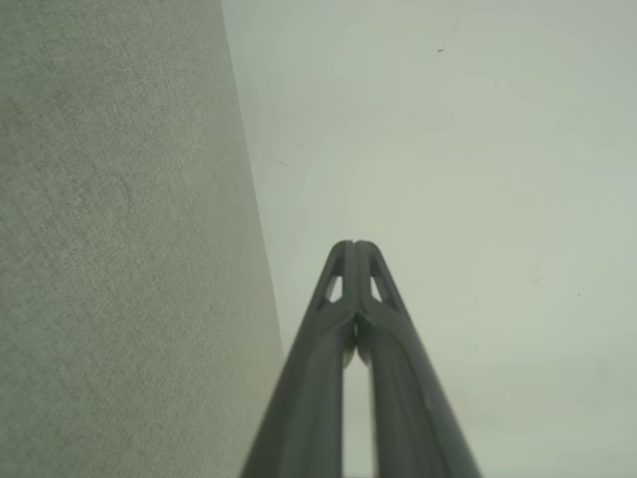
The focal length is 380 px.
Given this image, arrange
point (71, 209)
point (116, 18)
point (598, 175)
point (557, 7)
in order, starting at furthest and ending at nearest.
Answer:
point (598, 175)
point (557, 7)
point (116, 18)
point (71, 209)

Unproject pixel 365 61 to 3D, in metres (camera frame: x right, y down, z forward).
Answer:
(0.066, -0.243, 0.514)

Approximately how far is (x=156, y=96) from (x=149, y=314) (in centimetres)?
13.5

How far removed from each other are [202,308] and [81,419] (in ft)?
0.434

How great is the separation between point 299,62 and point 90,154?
0.412m

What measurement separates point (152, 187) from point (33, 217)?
0.085 m

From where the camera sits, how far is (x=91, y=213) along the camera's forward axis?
18.6 cm

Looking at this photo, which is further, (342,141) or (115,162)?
(342,141)

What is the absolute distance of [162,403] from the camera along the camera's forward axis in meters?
0.252

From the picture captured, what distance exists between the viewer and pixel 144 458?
0.235 m

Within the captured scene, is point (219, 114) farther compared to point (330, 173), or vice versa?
point (330, 173)

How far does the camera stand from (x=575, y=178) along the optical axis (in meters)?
0.525

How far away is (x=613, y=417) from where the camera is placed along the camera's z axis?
0.740 metres

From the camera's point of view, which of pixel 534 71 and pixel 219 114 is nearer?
pixel 219 114

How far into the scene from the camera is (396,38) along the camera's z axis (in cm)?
49.4

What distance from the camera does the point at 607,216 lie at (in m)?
0.544

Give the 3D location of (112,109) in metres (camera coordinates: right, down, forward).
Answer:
(-0.106, -0.067, 0.199)

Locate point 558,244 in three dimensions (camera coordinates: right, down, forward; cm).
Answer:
(38.2, 0.8, 57.8)

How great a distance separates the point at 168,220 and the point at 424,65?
0.402m

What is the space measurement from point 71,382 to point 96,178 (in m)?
0.097

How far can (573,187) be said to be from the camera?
0.532 metres

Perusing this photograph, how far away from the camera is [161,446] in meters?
0.253

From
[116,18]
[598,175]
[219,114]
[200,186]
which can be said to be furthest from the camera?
[598,175]
